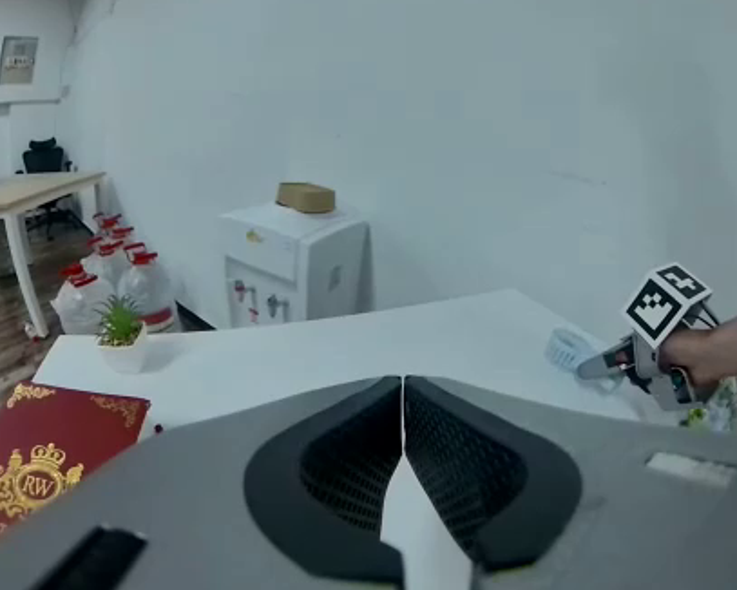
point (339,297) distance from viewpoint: 80.8 centimetres.
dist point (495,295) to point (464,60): 61.4 centimetres.
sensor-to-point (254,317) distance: 74.8 centimetres.
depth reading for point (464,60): 49.8 centimetres.
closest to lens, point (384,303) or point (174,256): Point (384,303).
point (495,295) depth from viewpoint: 62.9 centimetres.
